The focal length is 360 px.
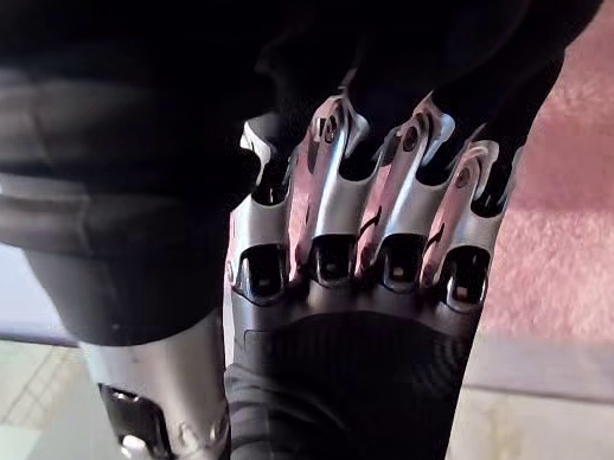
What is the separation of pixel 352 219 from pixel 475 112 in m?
0.05

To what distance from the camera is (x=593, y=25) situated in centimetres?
15.8

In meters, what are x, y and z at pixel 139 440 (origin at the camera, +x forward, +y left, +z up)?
(0.069, 0.035, -0.044)

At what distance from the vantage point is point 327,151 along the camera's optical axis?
11.7 cm

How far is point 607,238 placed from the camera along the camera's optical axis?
23.1 cm

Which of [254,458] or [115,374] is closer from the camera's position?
[115,374]

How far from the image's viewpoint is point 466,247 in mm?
131

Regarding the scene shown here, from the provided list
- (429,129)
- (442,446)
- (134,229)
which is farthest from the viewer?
(442,446)

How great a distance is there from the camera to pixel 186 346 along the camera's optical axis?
6.6 cm

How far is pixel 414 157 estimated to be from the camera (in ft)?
0.38

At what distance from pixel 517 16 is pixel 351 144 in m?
0.05

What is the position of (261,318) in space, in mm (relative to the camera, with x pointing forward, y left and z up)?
(123, 16, -31)

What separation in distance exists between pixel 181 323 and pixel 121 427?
1.12 inches

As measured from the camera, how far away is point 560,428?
1.104 ft

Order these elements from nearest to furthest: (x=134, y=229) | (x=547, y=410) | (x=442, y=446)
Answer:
(x=134, y=229), (x=442, y=446), (x=547, y=410)

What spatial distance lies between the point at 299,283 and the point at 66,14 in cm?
10.3

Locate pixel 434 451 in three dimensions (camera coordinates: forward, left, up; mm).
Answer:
(131, -46, -80)

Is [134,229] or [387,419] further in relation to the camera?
[387,419]

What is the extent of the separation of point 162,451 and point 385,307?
0.274 feet

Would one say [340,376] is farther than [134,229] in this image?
Yes

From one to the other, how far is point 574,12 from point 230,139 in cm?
6.8

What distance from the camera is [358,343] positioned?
0.407ft

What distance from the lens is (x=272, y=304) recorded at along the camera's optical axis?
0.12m
